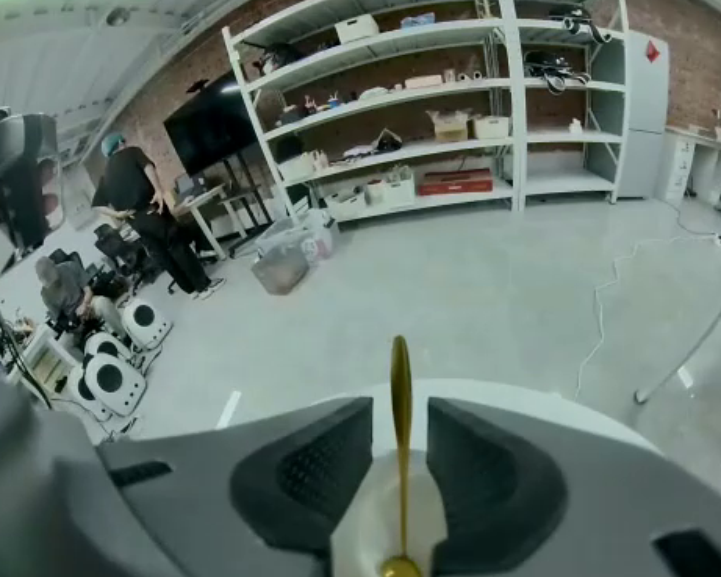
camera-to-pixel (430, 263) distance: 1.43 m
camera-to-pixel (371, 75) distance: 1.65 m
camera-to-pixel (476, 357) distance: 0.86 m
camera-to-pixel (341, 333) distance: 1.23 m
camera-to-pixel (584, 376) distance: 0.61 m
